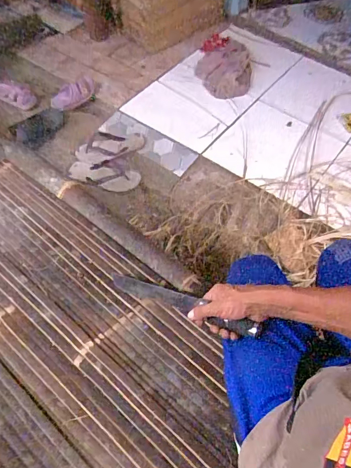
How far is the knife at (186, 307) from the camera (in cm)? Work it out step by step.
Edges: (112, 277), (259, 331)
True size across the line of sight ≈ 28.9 cm
Size in the image = √((259 - 112)² + (331 - 277)²) = 157 px
Focal length ≈ 370 px
Depth = focal length · true size / size in the image = 370 · 28.9 / 157 = 68.1 cm
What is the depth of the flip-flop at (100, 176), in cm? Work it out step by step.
Edges: (68, 175), (141, 178)
True size across the line of sight ≈ 26.1 cm
Size in the image = √((141 - 68)² + (178 - 175)²) = 73 px
Depth = focal length · true size / size in the image = 370 · 26.1 / 73 = 132.3 cm
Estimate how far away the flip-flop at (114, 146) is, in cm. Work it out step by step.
Edges: (76, 158), (143, 135)
True size across the line of sight ≈ 26.0 cm
Size in the image = √((143 - 76)² + (158 - 135)²) = 71 px
Depth = focal length · true size / size in the image = 370 · 26.0 / 71 = 135.5 cm
